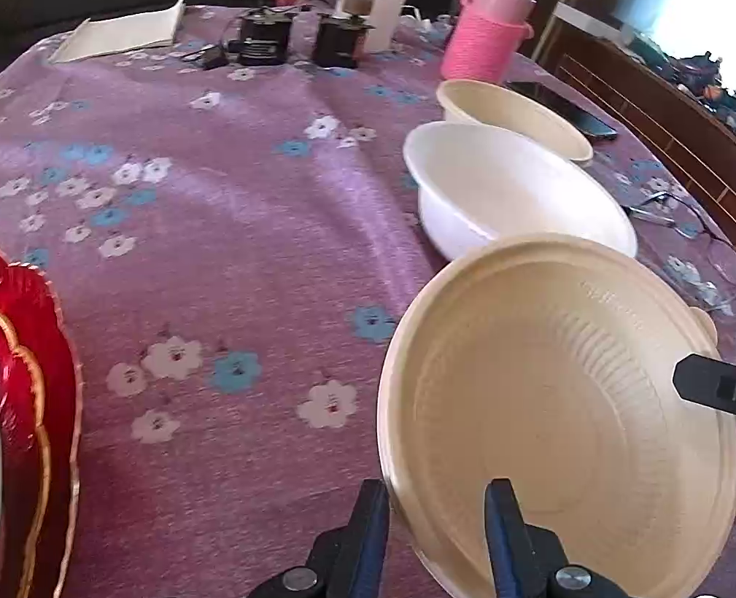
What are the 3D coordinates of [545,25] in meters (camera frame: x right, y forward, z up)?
(0.612, 1.399, 1.090)

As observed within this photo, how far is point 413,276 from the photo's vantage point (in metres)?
0.24

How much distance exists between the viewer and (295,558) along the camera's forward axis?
0.13m

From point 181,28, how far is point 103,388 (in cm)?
57.4

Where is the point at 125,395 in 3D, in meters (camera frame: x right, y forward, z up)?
(-0.103, 0.166, -0.035)

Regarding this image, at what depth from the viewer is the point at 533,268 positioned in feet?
0.53

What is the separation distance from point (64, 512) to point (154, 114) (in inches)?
13.03

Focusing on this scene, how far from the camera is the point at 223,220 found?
0.823 feet

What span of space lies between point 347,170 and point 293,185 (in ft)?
0.12

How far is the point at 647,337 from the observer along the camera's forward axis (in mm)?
163

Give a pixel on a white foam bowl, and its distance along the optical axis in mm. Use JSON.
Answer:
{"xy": [515, 191], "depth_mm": 309}

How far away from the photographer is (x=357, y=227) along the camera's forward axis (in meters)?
0.27

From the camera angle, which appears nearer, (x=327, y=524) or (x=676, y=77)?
(x=327, y=524)

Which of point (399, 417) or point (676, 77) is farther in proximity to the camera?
point (676, 77)

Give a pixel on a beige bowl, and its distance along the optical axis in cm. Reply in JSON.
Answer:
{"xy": [515, 111], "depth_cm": 40.9}

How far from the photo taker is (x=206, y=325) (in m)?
0.20

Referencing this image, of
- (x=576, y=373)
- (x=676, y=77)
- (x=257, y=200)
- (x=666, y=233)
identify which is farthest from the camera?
(x=676, y=77)

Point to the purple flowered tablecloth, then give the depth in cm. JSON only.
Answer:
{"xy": [223, 235], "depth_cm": 24.3}

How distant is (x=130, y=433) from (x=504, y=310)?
153mm

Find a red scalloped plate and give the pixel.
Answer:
(33, 395)

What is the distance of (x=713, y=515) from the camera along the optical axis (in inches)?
4.72
